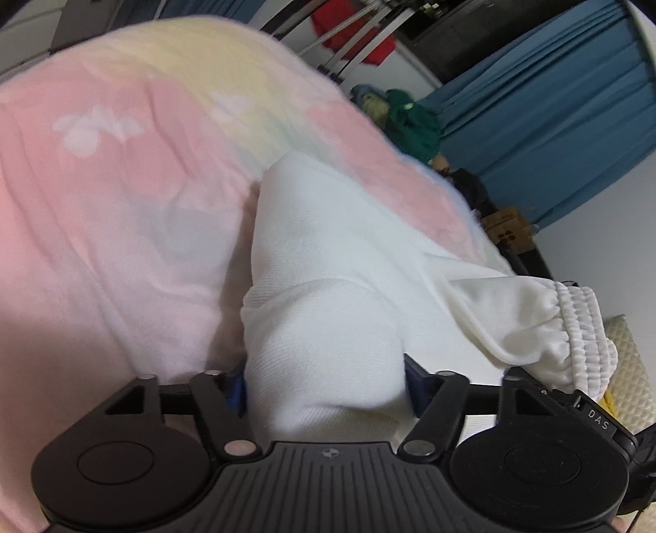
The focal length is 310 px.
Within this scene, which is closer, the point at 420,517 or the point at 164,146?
the point at 420,517

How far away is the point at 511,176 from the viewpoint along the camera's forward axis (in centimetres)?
174.6

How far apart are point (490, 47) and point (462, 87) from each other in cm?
45.2

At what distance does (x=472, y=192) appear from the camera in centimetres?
146.9

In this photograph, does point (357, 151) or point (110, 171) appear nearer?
point (110, 171)

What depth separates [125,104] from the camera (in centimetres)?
16.1

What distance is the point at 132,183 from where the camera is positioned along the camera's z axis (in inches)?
5.60

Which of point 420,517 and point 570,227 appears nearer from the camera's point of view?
point 420,517

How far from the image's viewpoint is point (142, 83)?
0.184m

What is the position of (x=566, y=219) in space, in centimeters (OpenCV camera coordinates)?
(186.6, -52.7, 185.6)

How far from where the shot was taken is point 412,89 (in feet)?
4.855

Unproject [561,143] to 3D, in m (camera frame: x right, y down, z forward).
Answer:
(1.572, -0.976, 1.472)

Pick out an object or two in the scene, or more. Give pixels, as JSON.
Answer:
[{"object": "white garment", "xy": [328, 263]}, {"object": "ribbed elastic band", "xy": [582, 328]}]

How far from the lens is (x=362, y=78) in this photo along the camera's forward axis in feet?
4.717

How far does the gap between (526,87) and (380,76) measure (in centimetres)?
90.7

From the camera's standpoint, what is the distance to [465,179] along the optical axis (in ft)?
4.979

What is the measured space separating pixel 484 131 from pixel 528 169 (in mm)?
454

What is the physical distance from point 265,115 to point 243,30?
25.3cm
